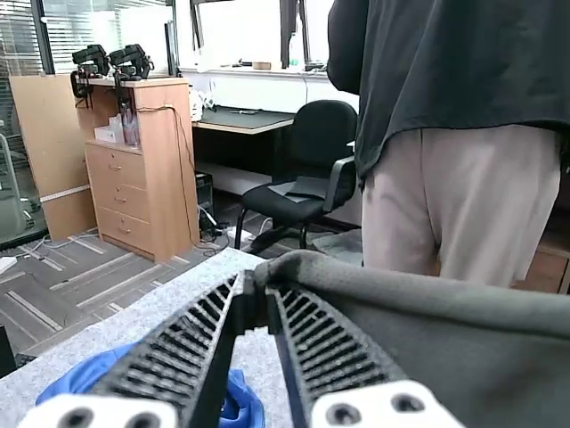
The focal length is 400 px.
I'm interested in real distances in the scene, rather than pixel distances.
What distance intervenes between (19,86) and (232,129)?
1084 millimetres

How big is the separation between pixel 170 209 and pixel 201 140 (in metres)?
0.764

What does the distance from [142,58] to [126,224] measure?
2.805 feet

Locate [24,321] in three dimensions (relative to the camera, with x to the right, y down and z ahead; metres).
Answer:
(-1.047, 0.467, 1.697)

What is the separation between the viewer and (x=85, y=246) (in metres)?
2.303

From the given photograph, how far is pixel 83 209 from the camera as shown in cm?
241.7

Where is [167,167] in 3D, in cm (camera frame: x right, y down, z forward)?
(-53.9, -21.1, 203.2)

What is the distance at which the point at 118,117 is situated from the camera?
2.016 m

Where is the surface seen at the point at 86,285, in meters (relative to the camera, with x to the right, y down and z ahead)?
(-0.890, 0.360, 1.921)

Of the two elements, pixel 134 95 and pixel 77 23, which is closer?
pixel 134 95

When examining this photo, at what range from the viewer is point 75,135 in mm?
2268

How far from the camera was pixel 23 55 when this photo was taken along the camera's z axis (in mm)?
2294

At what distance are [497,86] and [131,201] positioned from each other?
1.833 meters

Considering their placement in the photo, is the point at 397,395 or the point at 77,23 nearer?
the point at 397,395

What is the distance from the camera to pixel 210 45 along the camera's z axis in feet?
9.073

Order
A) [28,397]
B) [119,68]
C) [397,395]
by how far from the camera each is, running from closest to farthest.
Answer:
[397,395] → [28,397] → [119,68]

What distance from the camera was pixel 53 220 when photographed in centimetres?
231.4

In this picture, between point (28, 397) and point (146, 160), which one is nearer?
point (28, 397)

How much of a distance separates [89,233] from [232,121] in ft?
3.682

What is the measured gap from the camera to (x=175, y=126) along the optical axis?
2014 millimetres

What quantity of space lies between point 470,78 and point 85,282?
188.4 centimetres

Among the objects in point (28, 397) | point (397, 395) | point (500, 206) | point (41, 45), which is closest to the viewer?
point (397, 395)

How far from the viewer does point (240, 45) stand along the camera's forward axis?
2.625 meters
